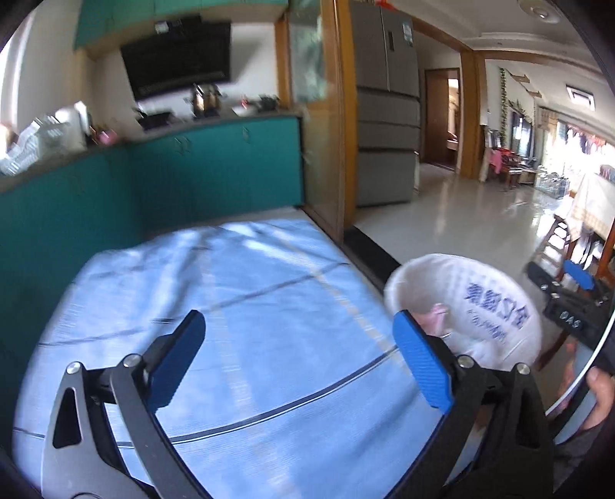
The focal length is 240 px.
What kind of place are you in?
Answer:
A home kitchen
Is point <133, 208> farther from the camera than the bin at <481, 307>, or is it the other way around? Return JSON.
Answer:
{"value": "point <133, 208>"}
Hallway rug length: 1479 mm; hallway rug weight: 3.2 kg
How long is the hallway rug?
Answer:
1479 mm
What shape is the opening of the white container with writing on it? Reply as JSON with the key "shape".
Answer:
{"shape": "round"}
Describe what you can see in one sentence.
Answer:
My gripper's two fingers with blue pads are open over a blue cloth-covered surface, with a round white container to the right, green cabinets behind, and a bright room beyond a wooden-framed doorway.
